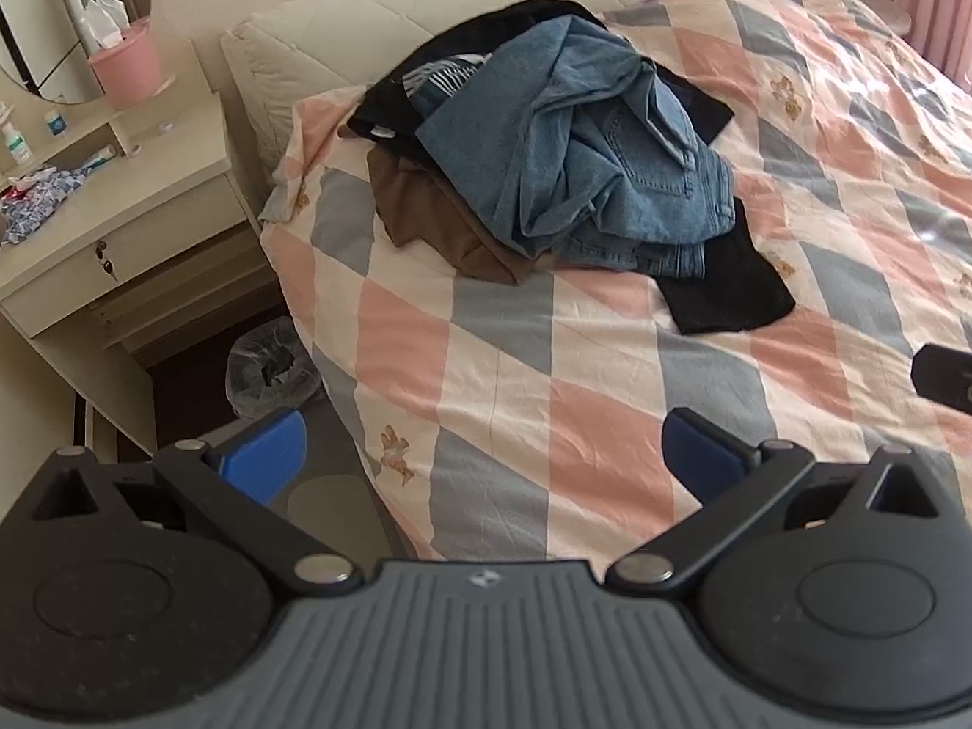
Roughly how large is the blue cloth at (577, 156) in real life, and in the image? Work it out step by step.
True size ~ 36.3 cm
Endpoints: (496, 51), (672, 277)
Apparent size = sqrt((672 - 496)**2 + (277 - 51)**2) = 286 px
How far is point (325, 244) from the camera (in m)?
0.770
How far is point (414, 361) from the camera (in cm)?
62.8
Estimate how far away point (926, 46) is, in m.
1.231
